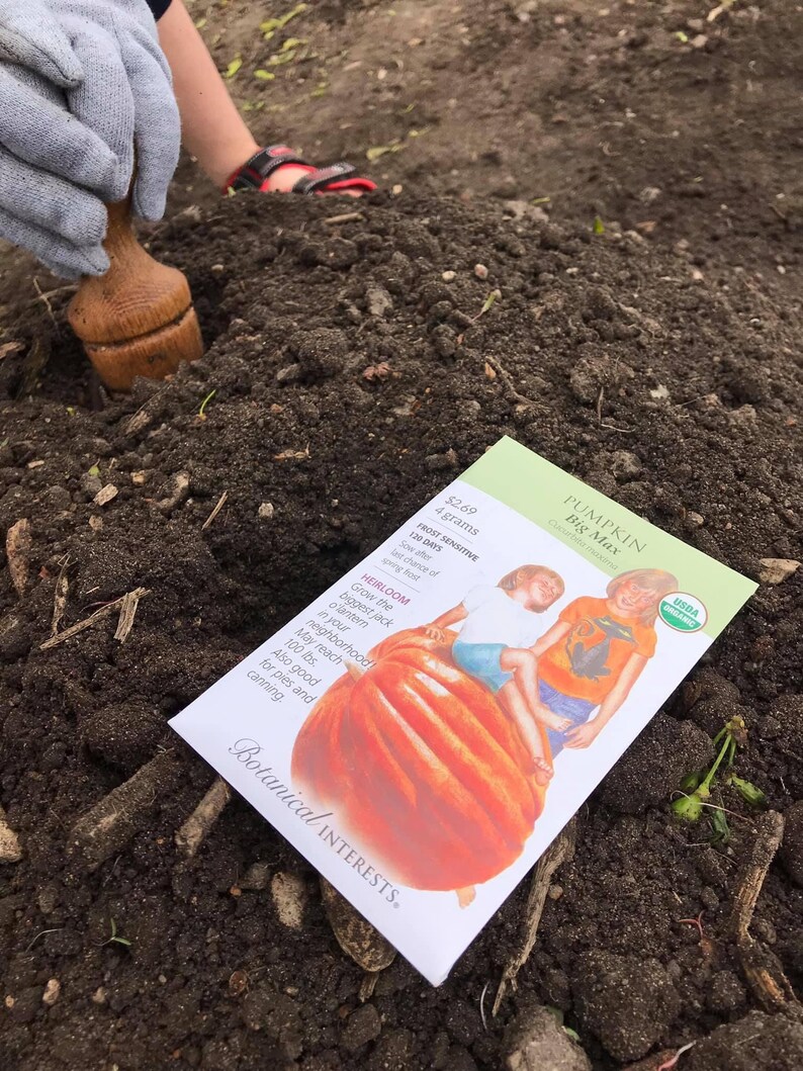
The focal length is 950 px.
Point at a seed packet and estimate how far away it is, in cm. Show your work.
Position in the image: (462, 695)
Opposite edges: (295, 845), (655, 528)
Apparent size = sqrt((655 - 295)**2 + (845 - 528)**2) = 480 px
True size ~ 11.7 cm
Depth = focal length * true size / apparent size = 950 * 11.7 / 480 = 23.2 cm
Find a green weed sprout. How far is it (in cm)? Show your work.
Position in the image: (707, 780)
Opposite edges: (696, 820), (743, 719)
Apparent size = sqrt((743 - 696)**2 + (820 - 719)**2) = 111 px
True size ~ 2.7 cm
Depth = focal length * true size / apparent size = 950 * 2.7 / 111 = 23.1 cm
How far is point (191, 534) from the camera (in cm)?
26.3
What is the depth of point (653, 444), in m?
0.283
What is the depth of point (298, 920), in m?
0.211
